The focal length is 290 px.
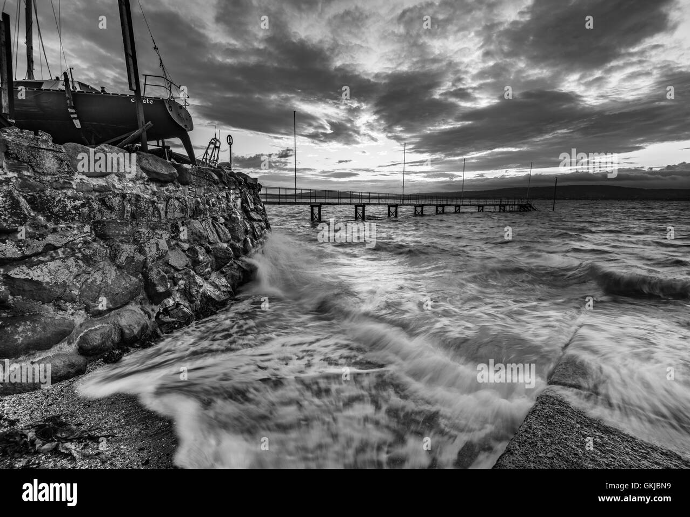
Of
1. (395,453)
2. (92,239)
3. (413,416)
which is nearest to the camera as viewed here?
(395,453)

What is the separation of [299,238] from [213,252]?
1186 cm

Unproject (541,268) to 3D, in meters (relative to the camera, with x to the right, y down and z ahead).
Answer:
(8.94, 0.45, 13.18)

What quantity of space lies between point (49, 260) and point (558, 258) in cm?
1897

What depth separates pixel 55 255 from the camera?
420 centimetres

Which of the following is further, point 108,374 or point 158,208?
point 158,208

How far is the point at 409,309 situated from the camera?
784 cm

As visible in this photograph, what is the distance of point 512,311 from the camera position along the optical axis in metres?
7.85

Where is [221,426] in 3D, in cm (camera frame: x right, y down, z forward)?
(-150, 205, 356)

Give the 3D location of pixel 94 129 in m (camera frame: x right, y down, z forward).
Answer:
(-7.91, -4.08, 9.23)

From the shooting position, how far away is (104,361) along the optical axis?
4.48 metres

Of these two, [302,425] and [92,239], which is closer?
[302,425]

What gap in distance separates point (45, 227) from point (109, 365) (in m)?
2.19

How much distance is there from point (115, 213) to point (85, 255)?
92cm

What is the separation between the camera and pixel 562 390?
4089 mm

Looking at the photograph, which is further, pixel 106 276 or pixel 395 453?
pixel 106 276

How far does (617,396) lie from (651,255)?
17.8 metres

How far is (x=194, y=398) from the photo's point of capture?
3.99 metres

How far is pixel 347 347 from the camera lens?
584 cm

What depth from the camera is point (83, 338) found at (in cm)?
432

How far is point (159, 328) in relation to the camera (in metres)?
5.53

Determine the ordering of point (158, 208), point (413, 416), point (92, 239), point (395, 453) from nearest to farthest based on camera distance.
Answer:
point (395, 453) → point (413, 416) → point (92, 239) → point (158, 208)

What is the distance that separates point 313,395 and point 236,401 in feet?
3.53
